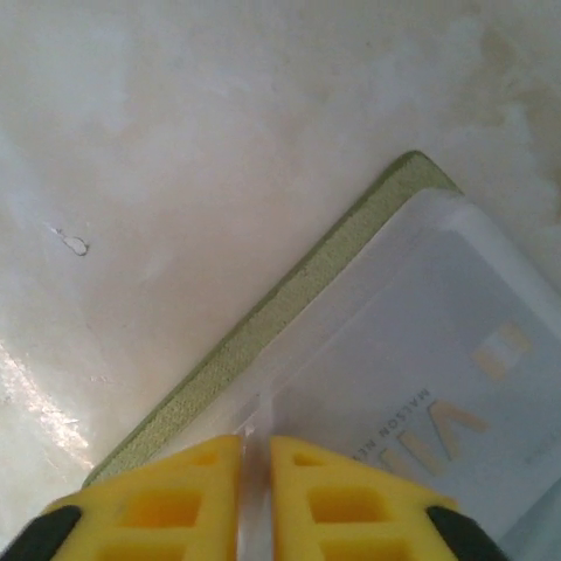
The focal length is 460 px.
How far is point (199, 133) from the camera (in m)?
0.098
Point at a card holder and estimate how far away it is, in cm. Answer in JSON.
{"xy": [428, 339], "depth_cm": 9.5}
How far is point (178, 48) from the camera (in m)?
0.096
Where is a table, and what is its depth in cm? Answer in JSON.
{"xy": [55, 140], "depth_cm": 9.5}
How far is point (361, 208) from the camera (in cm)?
10.2
